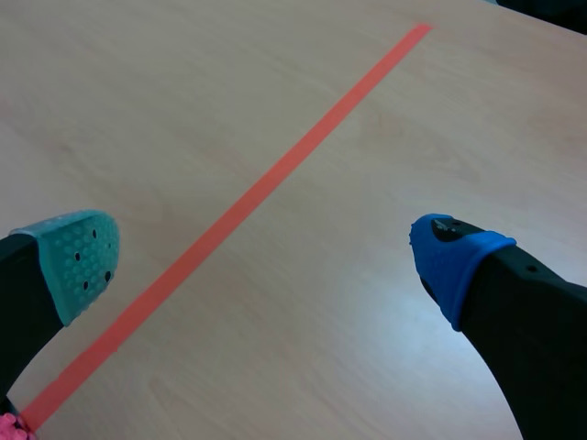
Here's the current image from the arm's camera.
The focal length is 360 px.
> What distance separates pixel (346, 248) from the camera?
33 centimeters
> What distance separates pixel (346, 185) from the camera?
36 centimeters
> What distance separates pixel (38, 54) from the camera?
48 centimeters
